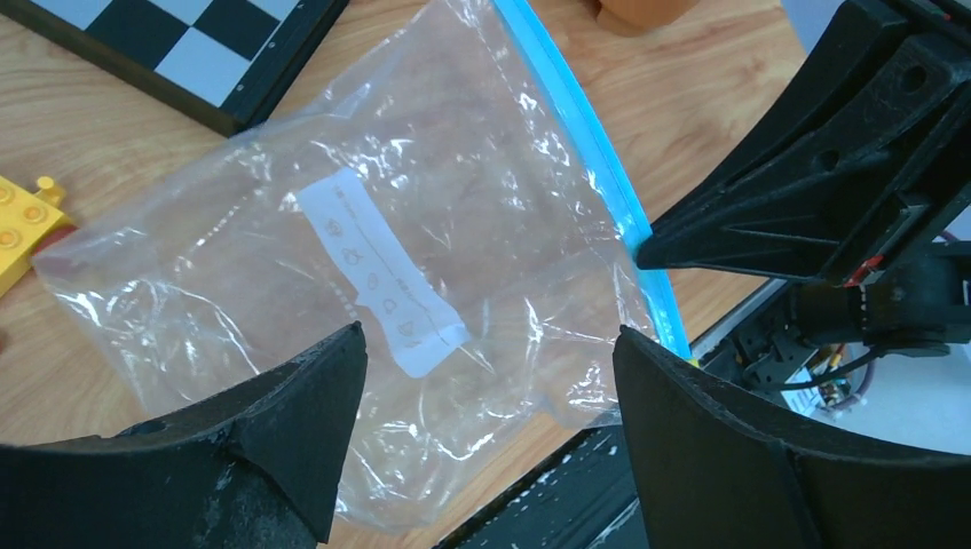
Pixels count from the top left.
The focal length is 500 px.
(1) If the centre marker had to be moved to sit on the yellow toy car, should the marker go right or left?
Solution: left
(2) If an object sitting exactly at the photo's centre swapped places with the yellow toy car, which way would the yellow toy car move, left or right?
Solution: right
